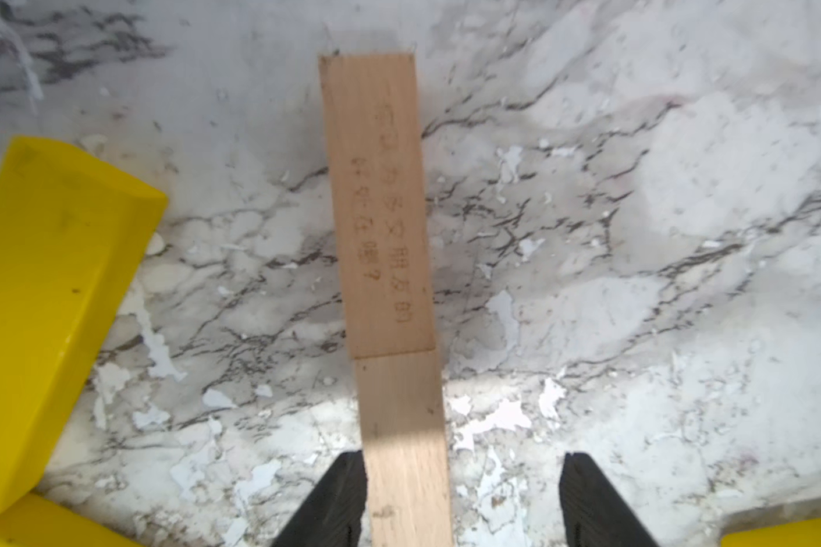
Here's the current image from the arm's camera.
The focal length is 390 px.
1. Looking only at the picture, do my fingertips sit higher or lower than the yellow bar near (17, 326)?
lower
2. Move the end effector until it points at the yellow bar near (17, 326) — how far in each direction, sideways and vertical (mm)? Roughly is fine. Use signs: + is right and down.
(-111, -27)
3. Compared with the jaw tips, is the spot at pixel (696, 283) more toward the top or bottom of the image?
top
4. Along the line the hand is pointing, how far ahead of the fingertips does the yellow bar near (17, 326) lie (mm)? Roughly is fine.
17
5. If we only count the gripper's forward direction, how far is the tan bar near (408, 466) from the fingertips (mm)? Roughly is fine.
11
